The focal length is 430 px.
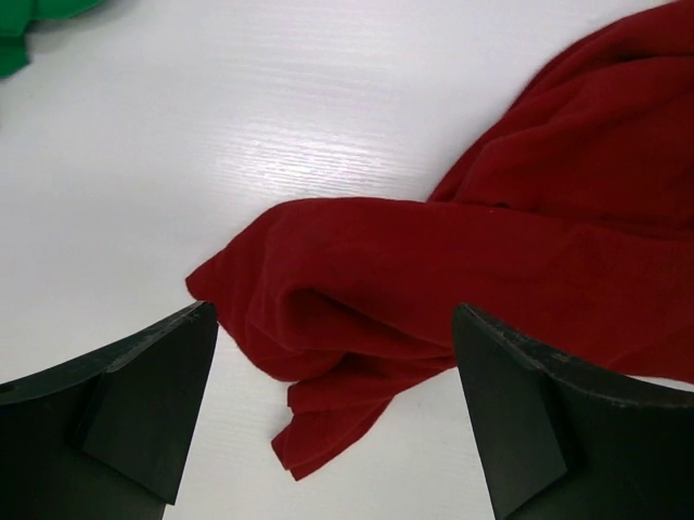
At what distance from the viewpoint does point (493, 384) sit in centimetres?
10.9

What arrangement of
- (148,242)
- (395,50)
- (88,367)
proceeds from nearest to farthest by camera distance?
1. (88,367)
2. (395,50)
3. (148,242)

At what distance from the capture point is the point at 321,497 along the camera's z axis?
0.928ft

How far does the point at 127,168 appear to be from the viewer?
0.877 ft

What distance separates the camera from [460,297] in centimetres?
21.8

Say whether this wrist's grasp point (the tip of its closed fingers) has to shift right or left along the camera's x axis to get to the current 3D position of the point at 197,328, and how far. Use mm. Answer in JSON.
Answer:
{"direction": "left", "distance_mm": 43}

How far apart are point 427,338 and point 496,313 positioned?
0.040m

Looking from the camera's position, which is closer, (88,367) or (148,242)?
(88,367)

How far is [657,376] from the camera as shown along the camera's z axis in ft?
0.766

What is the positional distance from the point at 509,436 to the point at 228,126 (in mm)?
232

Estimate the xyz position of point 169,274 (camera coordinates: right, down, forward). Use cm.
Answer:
(-11.7, 0.5, 27.4)

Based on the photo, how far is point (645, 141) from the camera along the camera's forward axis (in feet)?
0.750

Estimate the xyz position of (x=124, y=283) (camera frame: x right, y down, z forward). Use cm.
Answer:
(-14.9, 1.1, 27.7)

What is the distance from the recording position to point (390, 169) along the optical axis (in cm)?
25.4

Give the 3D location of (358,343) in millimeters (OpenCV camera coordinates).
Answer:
(4, 39, 213)

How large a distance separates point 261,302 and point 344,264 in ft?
0.167

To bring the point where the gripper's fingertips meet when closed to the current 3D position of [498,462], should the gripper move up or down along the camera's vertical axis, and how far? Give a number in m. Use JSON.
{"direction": "down", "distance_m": 0.033}

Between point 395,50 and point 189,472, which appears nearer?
point 395,50

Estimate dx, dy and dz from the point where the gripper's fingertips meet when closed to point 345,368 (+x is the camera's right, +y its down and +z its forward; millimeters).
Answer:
(3, 45, 102)

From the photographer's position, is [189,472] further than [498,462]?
Yes

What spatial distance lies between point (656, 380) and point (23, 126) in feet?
1.394

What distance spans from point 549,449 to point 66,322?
30.7 centimetres

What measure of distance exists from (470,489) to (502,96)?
9.59 inches

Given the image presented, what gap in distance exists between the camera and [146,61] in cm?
25.8

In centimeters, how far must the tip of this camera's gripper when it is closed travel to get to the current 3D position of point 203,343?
4.5

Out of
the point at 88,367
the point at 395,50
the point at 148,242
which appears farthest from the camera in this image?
the point at 148,242

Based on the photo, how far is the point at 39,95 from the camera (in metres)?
0.266
